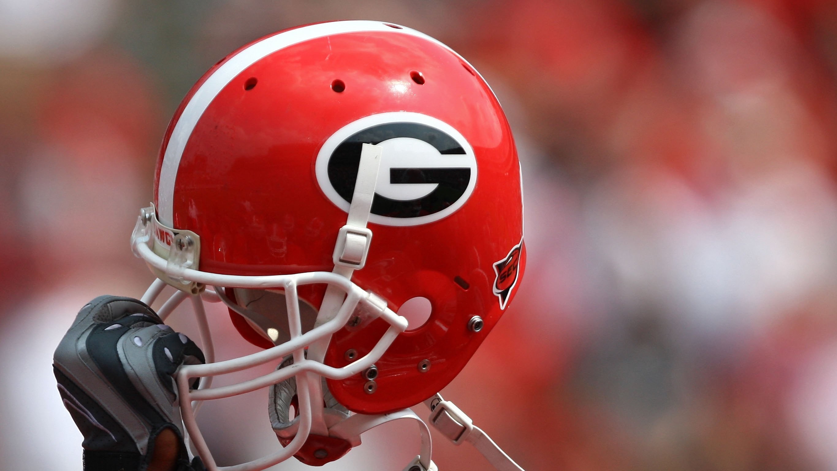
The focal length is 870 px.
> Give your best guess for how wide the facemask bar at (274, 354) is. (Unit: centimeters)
16.2 cm wide.
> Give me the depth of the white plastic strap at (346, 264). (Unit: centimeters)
Maybe 62.6 cm.
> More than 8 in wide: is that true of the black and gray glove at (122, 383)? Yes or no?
No.
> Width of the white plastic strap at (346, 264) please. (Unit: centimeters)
Maybe 2.1 cm.
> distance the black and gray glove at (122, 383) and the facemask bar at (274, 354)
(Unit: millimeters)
Close to 111 mm.
